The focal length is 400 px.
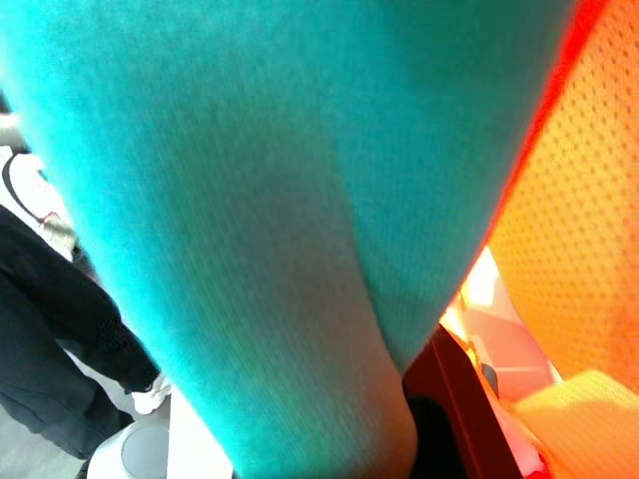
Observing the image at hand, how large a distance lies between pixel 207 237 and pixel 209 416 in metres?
0.03

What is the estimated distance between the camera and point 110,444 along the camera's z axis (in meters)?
0.32

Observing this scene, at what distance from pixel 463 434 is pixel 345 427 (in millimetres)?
20

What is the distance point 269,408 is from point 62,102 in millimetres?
45

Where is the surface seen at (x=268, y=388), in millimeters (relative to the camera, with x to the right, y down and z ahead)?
(-6, 20, 51)

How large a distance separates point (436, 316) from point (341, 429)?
0.02m

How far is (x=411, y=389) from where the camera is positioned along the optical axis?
63 millimetres

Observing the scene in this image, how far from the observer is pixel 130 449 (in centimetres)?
31.7

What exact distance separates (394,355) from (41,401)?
0.79 m

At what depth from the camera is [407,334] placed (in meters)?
0.06

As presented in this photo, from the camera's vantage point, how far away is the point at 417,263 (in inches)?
2.27

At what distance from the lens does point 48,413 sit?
0.65 metres

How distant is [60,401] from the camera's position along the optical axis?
2.180 ft

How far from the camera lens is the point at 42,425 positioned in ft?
2.15

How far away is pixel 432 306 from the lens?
61 millimetres

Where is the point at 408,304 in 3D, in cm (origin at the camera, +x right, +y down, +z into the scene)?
(1.4, 1.0, 5.9)

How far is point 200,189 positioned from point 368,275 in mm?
26

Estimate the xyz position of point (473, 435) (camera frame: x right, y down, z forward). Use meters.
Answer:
(0.025, 0.030, 0.060)
